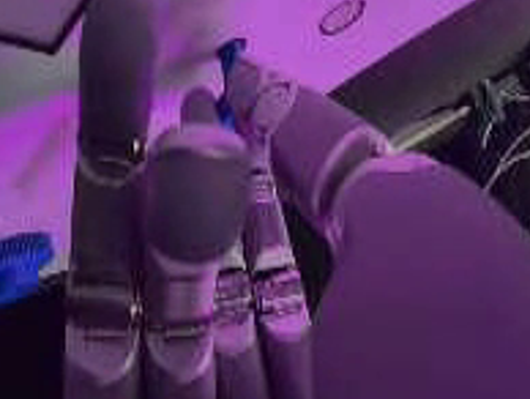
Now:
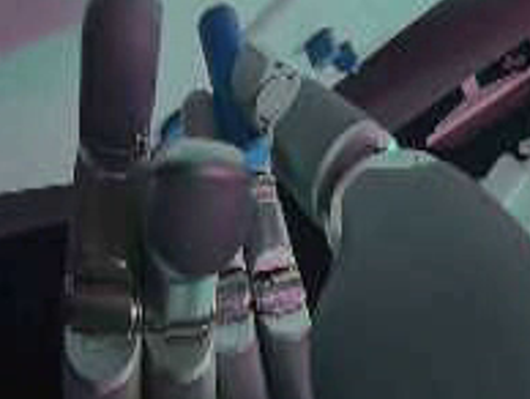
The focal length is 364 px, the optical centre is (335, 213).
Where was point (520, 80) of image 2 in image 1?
[452, 119]
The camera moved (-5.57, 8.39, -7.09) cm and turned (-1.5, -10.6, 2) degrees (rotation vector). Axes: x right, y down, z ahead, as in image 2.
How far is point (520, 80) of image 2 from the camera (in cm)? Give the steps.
Same point in image 1: (452, 119)
Lens distortion: too large to triangulate
Depth ≈ 147.2 cm
